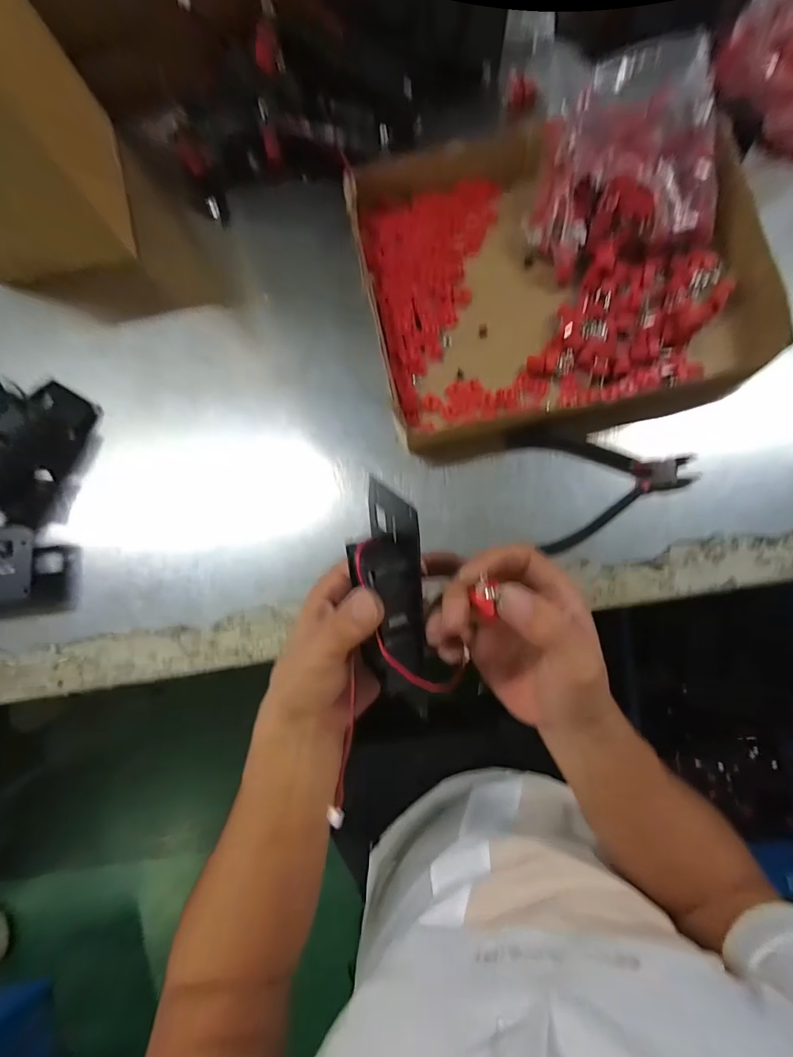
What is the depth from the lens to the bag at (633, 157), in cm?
32.4
